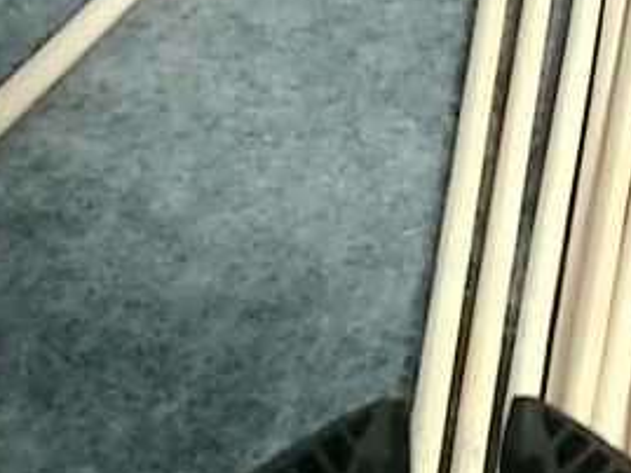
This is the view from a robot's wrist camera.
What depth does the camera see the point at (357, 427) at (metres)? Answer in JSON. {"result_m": 0.123}
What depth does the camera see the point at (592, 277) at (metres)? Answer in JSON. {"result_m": 0.180}
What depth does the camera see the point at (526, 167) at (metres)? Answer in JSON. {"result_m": 0.191}
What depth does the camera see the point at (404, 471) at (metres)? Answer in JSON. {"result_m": 0.125}
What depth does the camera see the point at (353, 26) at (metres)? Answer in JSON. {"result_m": 0.203}
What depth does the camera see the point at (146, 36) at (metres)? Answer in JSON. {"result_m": 0.204}
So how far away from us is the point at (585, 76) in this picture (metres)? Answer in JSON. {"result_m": 0.194}
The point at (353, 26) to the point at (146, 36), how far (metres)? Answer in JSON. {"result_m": 0.038}
